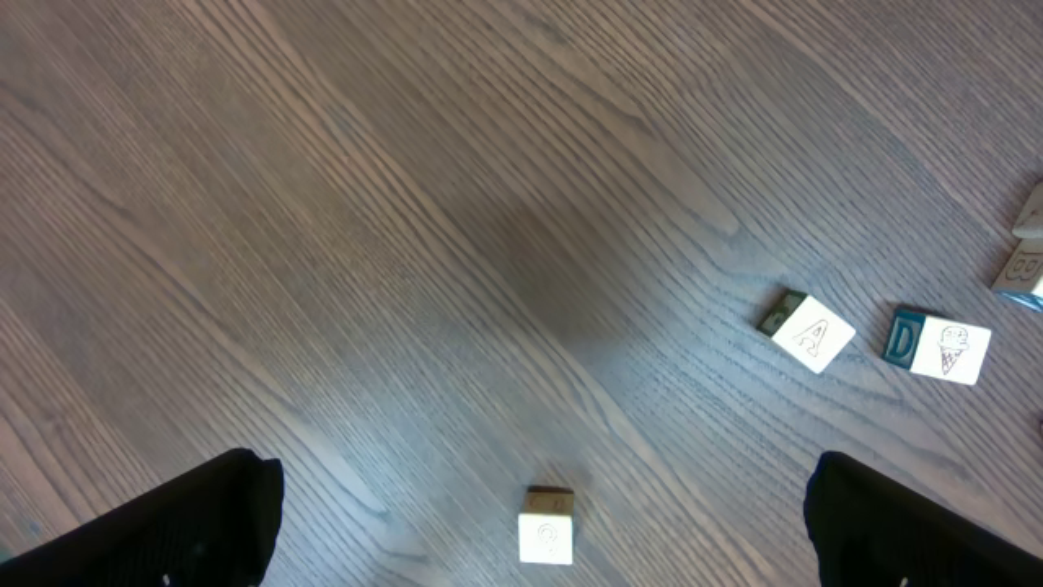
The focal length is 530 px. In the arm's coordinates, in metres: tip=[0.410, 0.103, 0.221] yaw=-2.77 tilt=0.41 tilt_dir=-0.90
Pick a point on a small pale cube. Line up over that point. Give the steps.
Small pale cube: pixel (546, 525)
Going straight down, the gripper lands at: (569, 327)
Offset right in the picture ≈ -0.010 m
Offset up in the picture ≈ -0.111 m
Picture right, in the arm's axes = (cos(yaw), sin(yaw)) = (cos(-2.77), sin(-2.77)) = (-0.932, -0.363)
Picture up, in the arm's axes = (-sin(yaw), cos(yaw)) = (0.363, -0.932)
Move = offset right × picture right + offset up × picture up = -0.010 × (-0.932, -0.363) + (-0.111) × (0.363, -0.932) = (-0.031, 0.107) m
New position = tip + move = (0.410, 0.103) + (-0.031, 0.107) = (0.379, 0.210) m
Distance to move = √((-0.031)² + 0.107²) = 0.111 m
Lined up before the move (within 0.02 m)? 0.111 ≥ 0.02, so no
